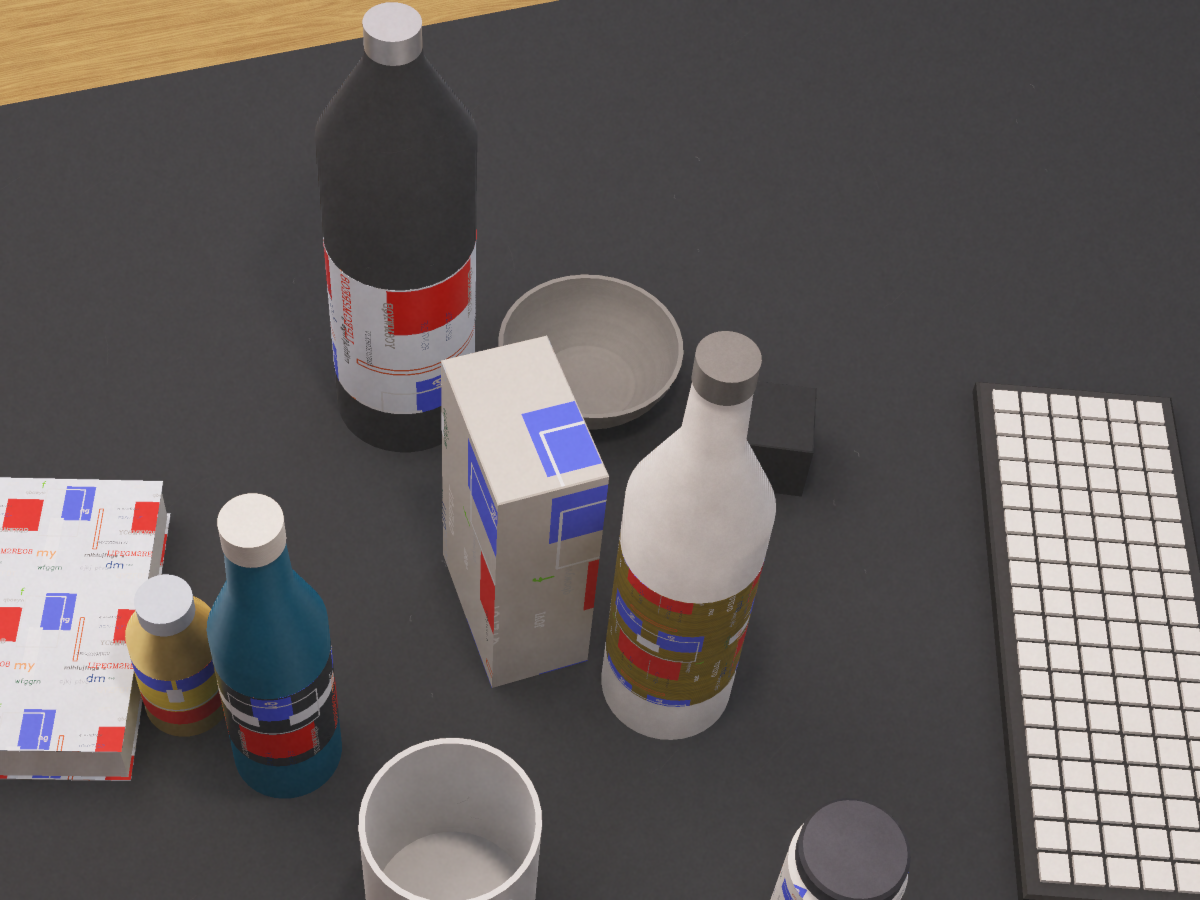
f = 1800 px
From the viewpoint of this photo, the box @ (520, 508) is 35.5 inches away.
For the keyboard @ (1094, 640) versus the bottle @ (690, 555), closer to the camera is the bottle.
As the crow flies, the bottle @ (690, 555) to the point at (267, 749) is 9.9 inches.
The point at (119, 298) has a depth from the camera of 47.2 inches.
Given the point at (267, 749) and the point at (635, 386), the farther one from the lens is the point at (635, 386).
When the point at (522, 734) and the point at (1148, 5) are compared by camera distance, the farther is the point at (1148, 5).
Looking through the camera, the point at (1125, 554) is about 43.6 inches away.
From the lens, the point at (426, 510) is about 43.9 inches away.
